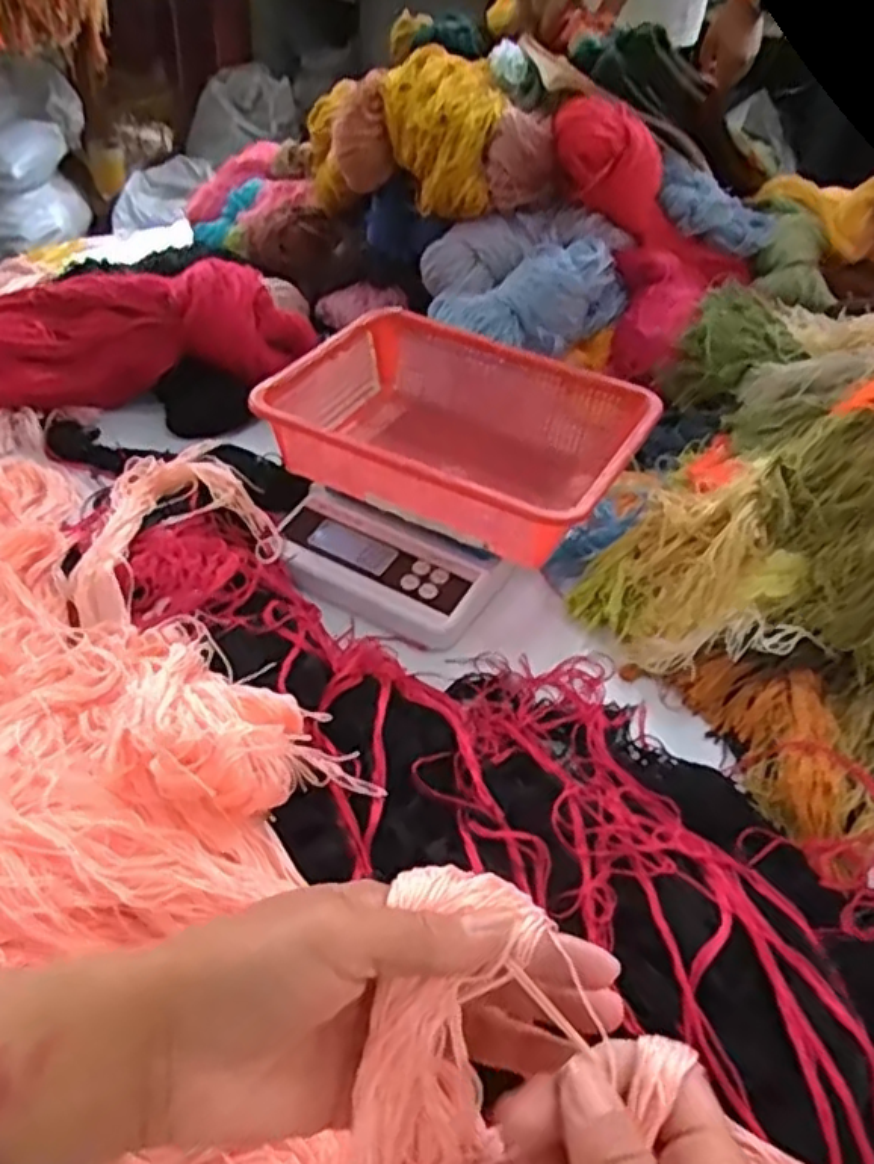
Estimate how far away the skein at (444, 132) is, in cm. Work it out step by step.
Opposite edges: (439, 46), (440, 219)
Actual size ≈ 15.9 cm
Size in pixels = √((440 - 439)² + (219 - 46)²) = 173 px
Focal length ≈ 860 px
Distance from the camera = focal length · actual size / size in pixels = 860 · 15.9 / 173 = 79.0 cm
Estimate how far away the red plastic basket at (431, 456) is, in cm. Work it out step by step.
Opposite edges: (291, 363), (606, 492)
Actual size ≈ 25.6 cm
Size in pixels = √((606 - 291)² + (492 - 363)²) = 340 px
Distance from the camera = focal length · actual size / size in pixels = 860 · 25.6 / 340 = 64.8 cm
